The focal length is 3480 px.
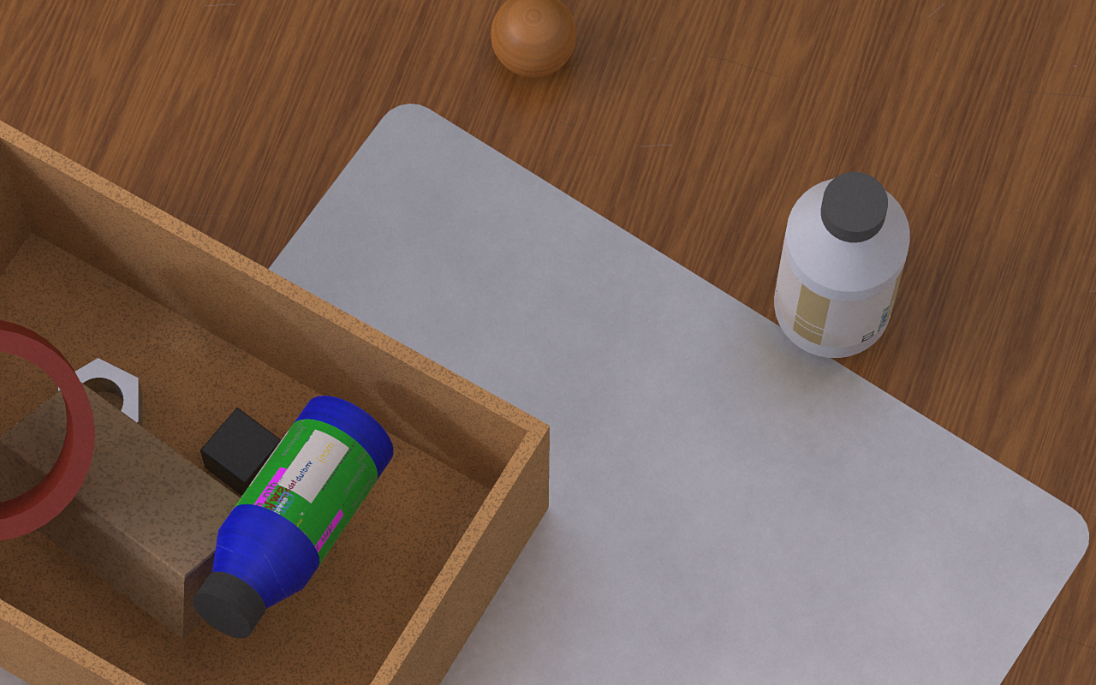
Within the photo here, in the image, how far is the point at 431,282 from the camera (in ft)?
5.637

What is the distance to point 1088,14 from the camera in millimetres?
1772

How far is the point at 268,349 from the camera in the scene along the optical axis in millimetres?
1676

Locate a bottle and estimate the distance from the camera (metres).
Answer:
(841, 265), 1.613 metres

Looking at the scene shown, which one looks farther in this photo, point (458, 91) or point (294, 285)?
point (458, 91)

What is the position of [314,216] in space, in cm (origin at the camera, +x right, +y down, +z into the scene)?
(-11.6, -6.3, 173.0)

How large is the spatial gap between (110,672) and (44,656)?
4.6 cm

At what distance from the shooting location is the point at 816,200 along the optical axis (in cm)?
162.1

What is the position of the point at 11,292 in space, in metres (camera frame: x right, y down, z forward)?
(-0.264, -0.025, 1.712)

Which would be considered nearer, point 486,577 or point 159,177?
point 486,577

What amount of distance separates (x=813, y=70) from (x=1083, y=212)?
154 mm

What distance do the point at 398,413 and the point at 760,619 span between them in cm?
19.8

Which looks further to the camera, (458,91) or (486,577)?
(458,91)

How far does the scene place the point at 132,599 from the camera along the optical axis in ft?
5.290

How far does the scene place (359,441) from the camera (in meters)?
1.580

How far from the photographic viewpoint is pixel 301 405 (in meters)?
1.692

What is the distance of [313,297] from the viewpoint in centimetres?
158.6

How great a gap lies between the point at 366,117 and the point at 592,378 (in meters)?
0.179
